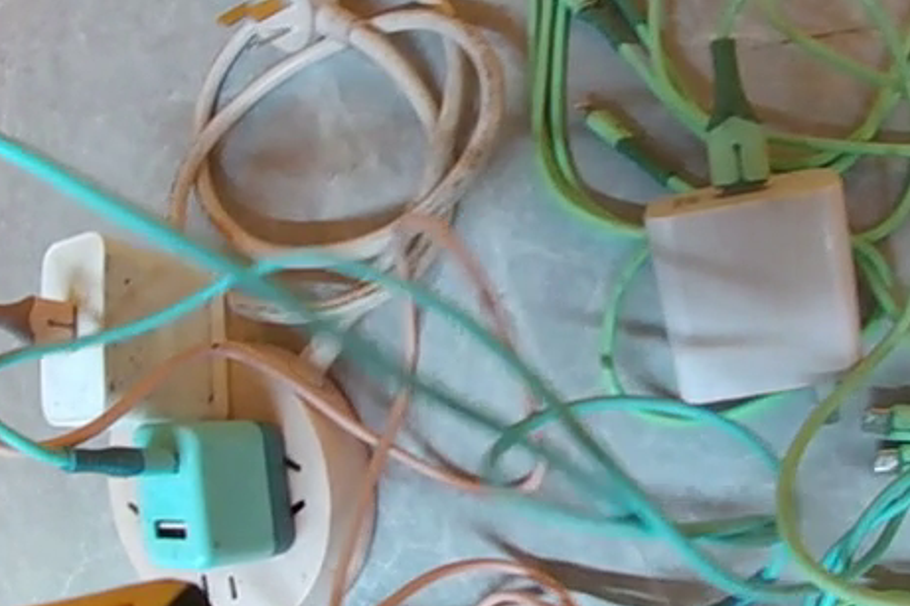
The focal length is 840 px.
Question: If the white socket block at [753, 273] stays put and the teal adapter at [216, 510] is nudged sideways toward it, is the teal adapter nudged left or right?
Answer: right

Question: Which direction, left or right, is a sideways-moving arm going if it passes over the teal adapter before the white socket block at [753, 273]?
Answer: right

